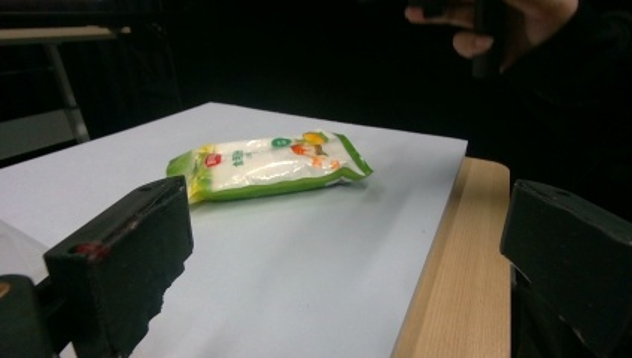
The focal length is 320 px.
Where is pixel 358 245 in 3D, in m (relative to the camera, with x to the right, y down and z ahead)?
(0.035, 0.055, 0.270)

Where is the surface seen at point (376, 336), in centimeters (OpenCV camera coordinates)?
(3.6, 9.5, 19.5)

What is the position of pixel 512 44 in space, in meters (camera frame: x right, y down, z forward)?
(0.177, -0.123, 0.291)

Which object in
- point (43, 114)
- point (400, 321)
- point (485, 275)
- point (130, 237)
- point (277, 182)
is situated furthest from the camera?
point (43, 114)

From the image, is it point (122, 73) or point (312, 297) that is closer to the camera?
point (312, 297)

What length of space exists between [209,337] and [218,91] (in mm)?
1488

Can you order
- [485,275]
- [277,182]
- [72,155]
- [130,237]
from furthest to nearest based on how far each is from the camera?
[72,155] > [277,182] > [485,275] > [130,237]

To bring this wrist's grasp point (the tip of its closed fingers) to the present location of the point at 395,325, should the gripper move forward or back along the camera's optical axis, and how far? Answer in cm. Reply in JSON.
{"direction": "forward", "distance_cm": 8.8}

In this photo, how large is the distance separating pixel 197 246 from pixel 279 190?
0.320ft

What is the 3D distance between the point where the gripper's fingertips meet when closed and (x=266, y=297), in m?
0.138

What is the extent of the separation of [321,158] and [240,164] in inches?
3.31

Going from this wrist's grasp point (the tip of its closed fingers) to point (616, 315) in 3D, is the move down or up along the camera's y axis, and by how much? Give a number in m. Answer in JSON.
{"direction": "down", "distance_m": 0.018}

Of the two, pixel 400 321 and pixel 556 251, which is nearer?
pixel 556 251

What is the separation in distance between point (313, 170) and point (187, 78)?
135.7cm

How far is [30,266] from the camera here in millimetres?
188

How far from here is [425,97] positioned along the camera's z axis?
90.3cm

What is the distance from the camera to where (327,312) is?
0.691 feet

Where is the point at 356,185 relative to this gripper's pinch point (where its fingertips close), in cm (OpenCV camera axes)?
(3.6, 0.0, 24.9)

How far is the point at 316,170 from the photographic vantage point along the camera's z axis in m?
0.334

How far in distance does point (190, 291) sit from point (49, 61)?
172.6cm

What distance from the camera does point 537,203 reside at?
78 mm

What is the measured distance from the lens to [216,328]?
19.9 centimetres

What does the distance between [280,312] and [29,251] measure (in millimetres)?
157

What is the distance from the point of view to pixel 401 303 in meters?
0.217

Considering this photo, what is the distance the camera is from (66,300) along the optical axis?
5.6cm

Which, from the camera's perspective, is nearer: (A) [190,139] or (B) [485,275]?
(B) [485,275]

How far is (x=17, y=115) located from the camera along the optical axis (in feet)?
4.863
